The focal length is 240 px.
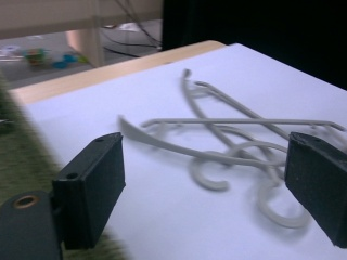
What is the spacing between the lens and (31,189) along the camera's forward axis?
0.28m

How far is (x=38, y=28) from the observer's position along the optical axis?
1408mm

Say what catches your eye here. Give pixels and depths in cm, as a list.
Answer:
- white sheet (185, 216): 27.2 cm

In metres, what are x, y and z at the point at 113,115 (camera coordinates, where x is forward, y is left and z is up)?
(0.400, 0.100, 0.025)

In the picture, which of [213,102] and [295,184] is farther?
[213,102]

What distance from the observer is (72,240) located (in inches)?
2.85

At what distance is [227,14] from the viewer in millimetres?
1225

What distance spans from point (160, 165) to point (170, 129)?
0.08 metres

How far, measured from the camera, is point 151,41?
7.183 feet

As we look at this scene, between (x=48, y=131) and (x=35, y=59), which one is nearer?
(x=48, y=131)

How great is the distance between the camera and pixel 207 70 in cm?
54.5

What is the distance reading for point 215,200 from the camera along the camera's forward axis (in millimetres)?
289

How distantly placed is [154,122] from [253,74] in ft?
1.00

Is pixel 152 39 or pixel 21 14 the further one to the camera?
pixel 152 39

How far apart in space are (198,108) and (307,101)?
249 millimetres

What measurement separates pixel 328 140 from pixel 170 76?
0.33m

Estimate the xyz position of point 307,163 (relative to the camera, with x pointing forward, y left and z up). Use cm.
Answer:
(8.4, -5.0, -1.2)

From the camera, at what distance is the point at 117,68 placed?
0.56 m
